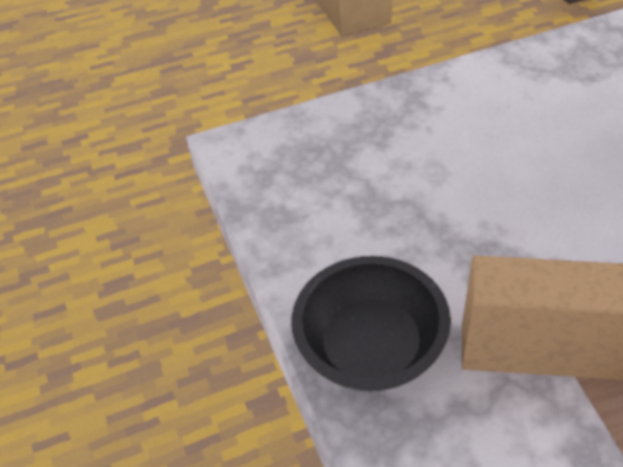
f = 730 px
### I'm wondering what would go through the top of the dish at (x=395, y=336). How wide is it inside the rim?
0.06 m.

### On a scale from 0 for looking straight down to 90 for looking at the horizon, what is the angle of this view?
41°.

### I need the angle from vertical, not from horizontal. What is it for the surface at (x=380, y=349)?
90°.

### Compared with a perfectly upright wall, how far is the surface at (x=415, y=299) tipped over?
29°.

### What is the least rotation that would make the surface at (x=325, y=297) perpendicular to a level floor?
26°.

